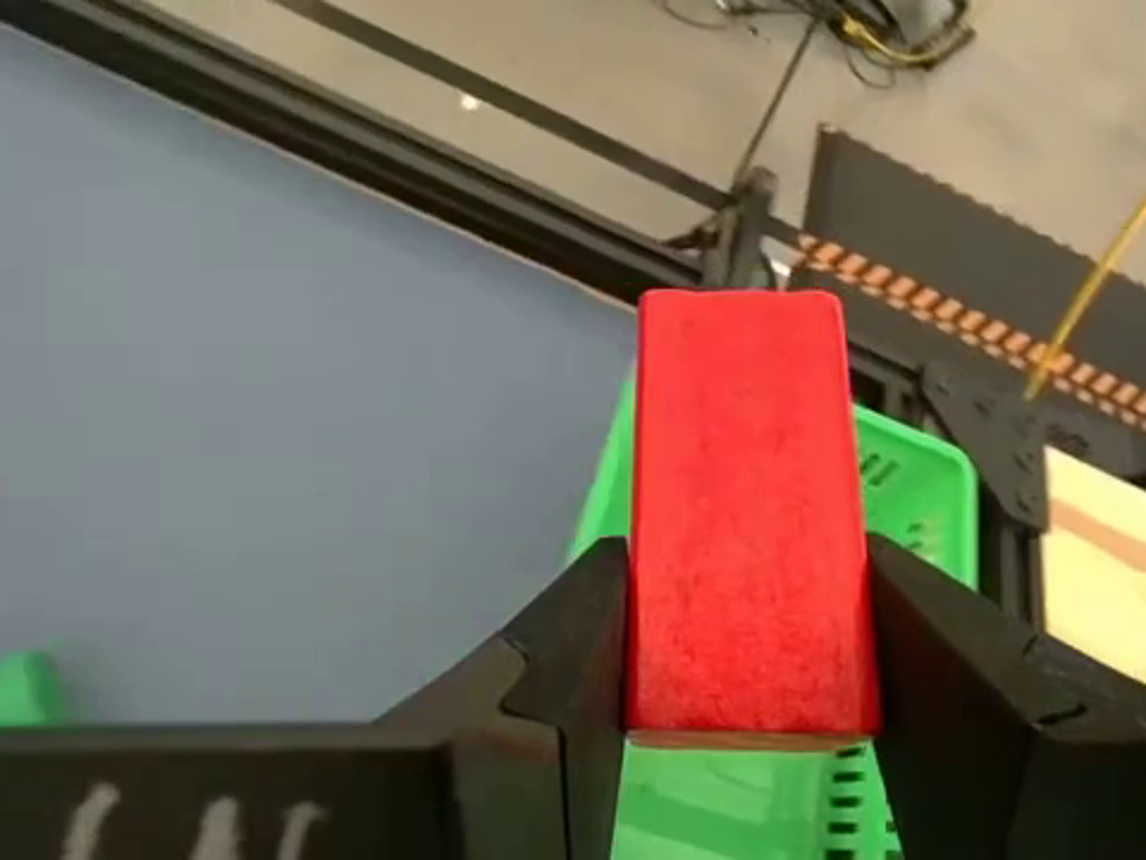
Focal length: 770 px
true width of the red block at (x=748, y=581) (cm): 2.9
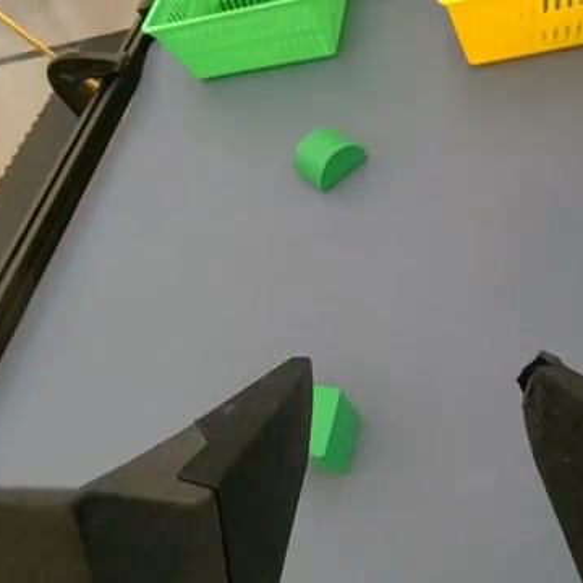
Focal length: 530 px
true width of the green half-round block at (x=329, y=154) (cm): 3.7
